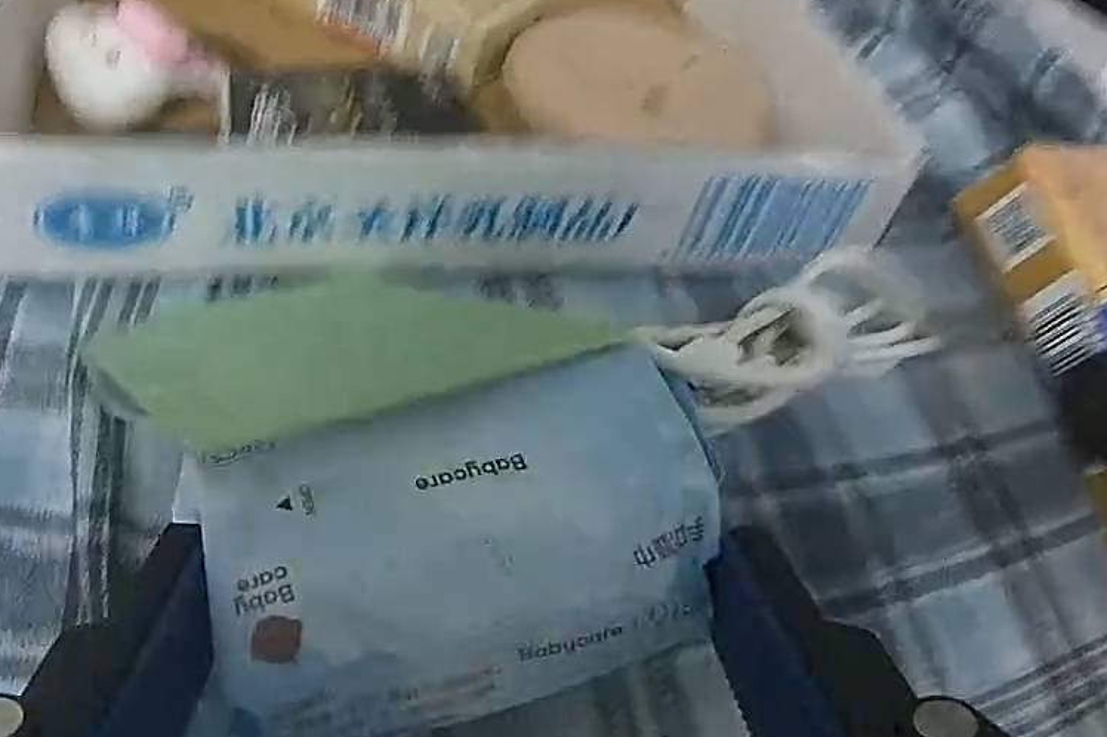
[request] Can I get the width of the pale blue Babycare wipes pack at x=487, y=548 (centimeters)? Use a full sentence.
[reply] Width-wise, the pale blue Babycare wipes pack at x=487, y=548 comes in at 4.4 cm.
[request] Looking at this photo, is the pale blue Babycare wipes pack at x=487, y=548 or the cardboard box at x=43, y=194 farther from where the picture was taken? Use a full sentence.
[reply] Out of the pale blue Babycare wipes pack at x=487, y=548 and the cardboard box at x=43, y=194, the one further from the camera is the cardboard box.
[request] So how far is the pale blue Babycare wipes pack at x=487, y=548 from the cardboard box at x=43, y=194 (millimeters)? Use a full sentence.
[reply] distance from the pale blue Babycare wipes pack at x=487, y=548 to the cardboard box at x=43, y=194 is roughly 124 mm
